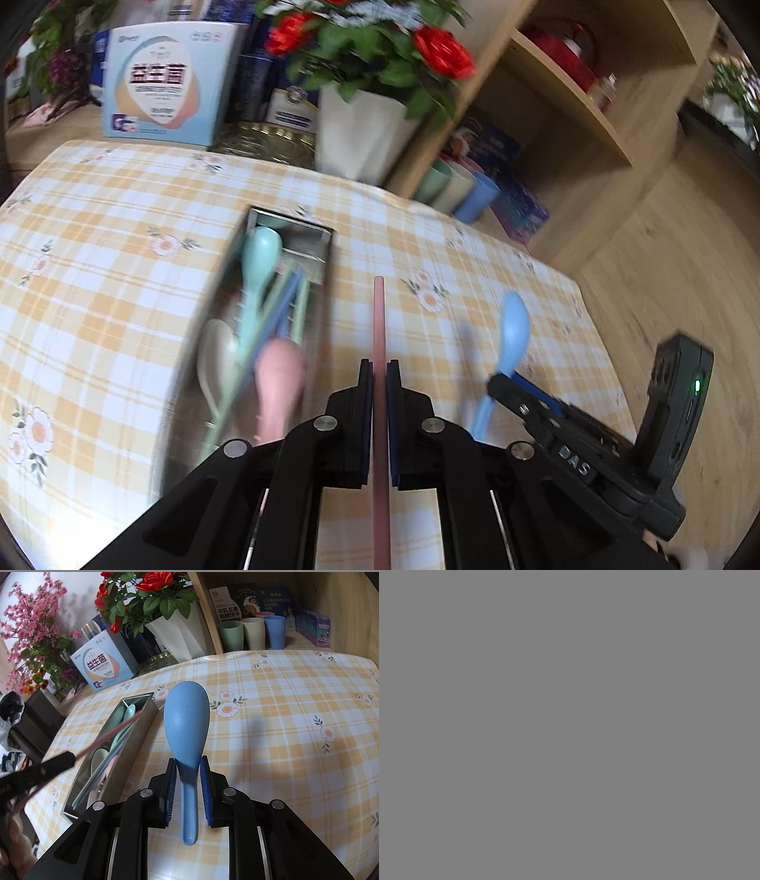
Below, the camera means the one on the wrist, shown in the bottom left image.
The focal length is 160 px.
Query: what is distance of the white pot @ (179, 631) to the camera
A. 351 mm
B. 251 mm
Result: A.
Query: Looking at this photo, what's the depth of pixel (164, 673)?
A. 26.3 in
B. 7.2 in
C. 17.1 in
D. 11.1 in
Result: C.
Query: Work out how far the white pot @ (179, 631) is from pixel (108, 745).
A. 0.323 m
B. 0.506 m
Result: A.
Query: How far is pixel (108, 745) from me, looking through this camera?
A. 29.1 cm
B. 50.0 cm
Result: A.
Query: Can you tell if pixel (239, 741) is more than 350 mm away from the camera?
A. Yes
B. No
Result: B.
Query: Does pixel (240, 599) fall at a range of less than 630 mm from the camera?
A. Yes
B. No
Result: A.
